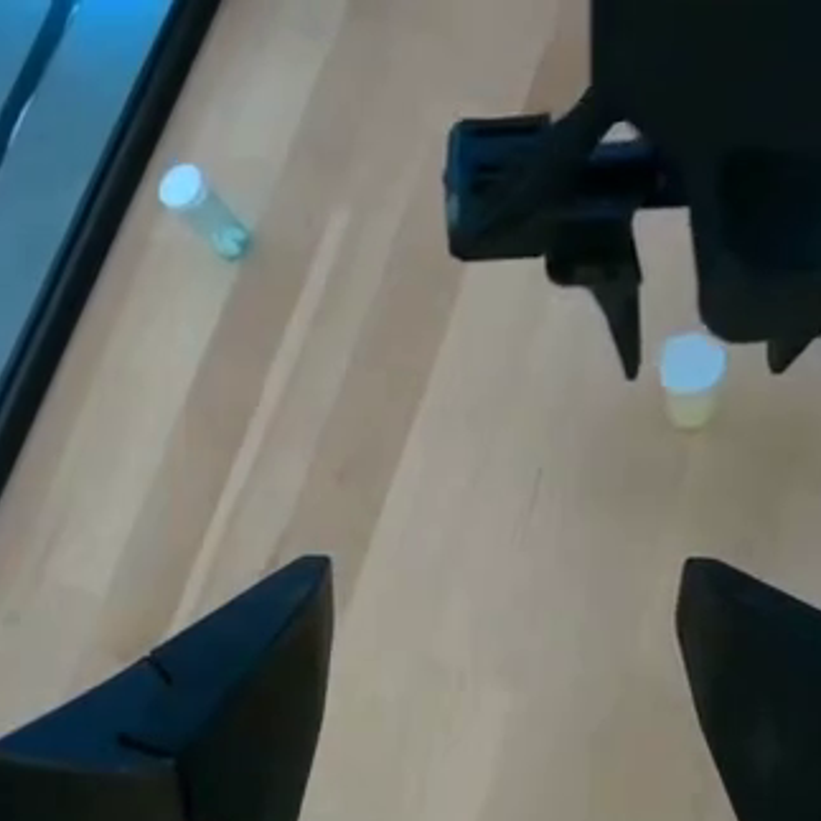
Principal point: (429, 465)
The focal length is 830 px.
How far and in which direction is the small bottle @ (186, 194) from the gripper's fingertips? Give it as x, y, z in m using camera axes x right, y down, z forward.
-0.142, -0.167, 0.337

